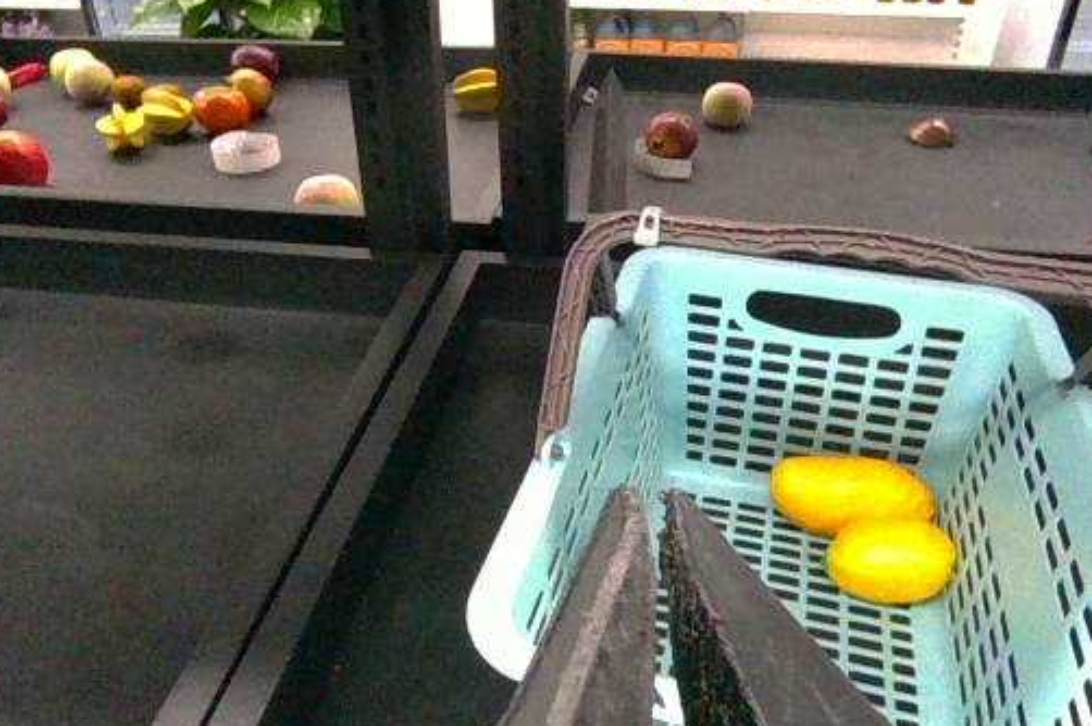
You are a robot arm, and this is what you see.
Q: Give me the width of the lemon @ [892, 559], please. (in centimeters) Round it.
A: 6 cm
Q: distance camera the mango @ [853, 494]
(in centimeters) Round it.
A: 62 cm
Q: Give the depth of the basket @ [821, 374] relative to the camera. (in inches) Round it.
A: 25 in
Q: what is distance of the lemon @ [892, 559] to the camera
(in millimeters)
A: 581 mm
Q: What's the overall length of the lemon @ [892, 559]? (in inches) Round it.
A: 3 in
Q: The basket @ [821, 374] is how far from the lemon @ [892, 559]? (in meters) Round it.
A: 0.14 m
